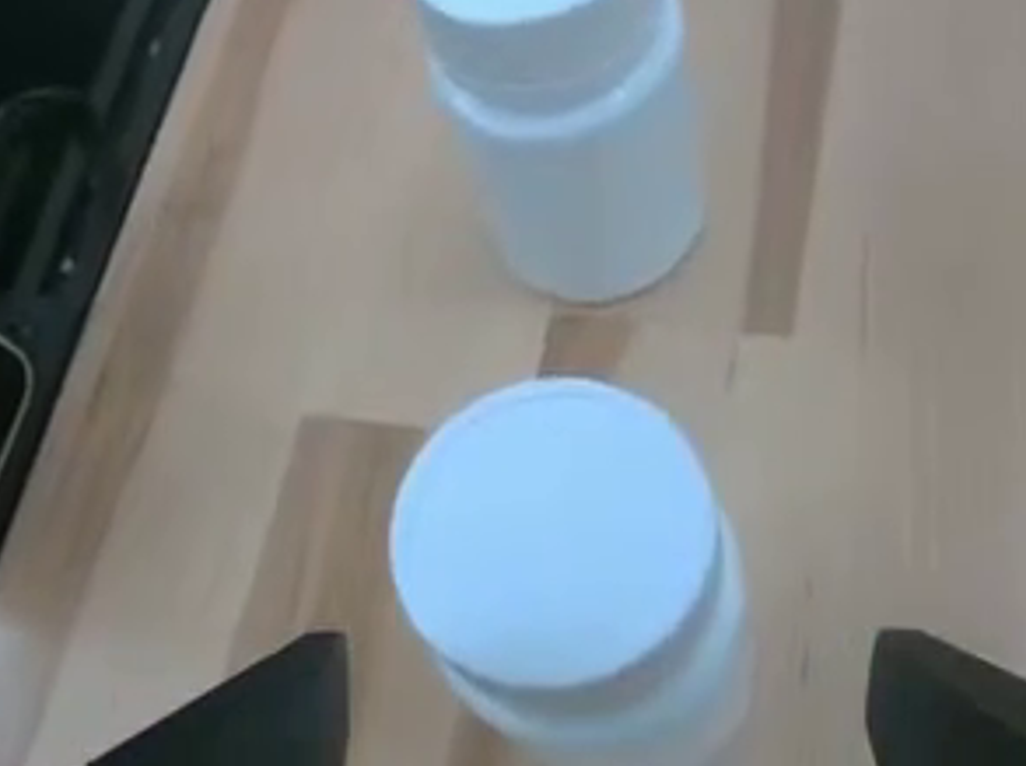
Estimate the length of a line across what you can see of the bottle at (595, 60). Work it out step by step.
Physical span ≈ 3.7 cm
Endpoints: (439, 101), (683, 38)
Span in pixels = √((683 − 439)² + (101 − 38)²) = 252 px
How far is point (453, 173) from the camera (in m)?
0.23
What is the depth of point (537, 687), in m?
0.12
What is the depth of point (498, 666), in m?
0.12
